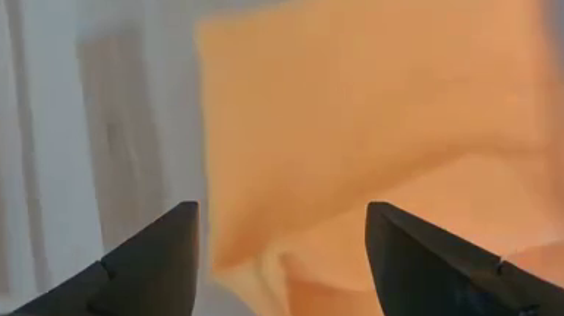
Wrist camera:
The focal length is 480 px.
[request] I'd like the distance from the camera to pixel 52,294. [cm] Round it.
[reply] 6 centimeters.
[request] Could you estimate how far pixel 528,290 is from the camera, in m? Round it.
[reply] 0.07 meters.
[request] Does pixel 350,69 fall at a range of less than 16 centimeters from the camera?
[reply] No.
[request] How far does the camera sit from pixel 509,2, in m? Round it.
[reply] 0.23 meters.
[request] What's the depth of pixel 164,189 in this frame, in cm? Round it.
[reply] 25 centimeters.
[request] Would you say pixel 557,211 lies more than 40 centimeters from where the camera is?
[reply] No.
